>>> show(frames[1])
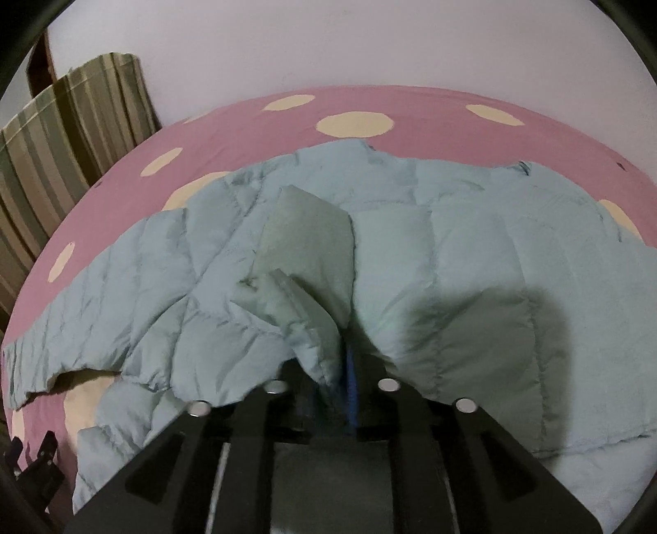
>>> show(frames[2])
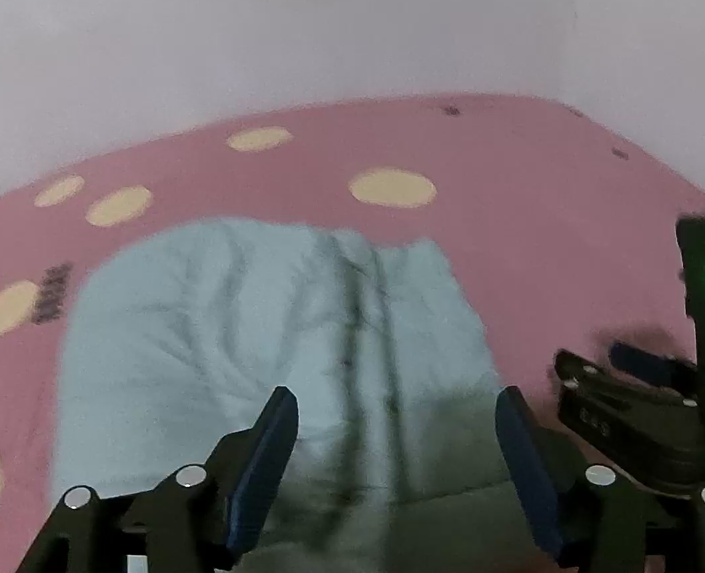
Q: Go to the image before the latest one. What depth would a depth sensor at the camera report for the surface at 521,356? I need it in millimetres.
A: 88 millimeters
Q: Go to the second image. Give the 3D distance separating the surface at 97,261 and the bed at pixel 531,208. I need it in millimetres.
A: 534 millimeters
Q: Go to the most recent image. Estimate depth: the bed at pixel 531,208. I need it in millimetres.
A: 460 millimeters
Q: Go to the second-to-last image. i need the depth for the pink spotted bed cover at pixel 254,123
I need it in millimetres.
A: 383 millimeters
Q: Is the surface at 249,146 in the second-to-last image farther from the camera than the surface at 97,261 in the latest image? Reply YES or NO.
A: NO
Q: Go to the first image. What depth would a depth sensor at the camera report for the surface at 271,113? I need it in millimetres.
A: 402 millimeters
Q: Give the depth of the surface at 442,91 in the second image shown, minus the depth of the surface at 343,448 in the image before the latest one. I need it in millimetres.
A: 800 millimeters
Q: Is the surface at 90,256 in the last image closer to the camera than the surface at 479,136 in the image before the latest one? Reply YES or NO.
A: NO
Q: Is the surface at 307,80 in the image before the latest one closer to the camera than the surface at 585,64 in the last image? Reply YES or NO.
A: YES
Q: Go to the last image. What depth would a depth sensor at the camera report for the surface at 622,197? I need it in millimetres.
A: 490 millimeters
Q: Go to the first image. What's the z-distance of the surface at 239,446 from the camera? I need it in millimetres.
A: 48 millimeters
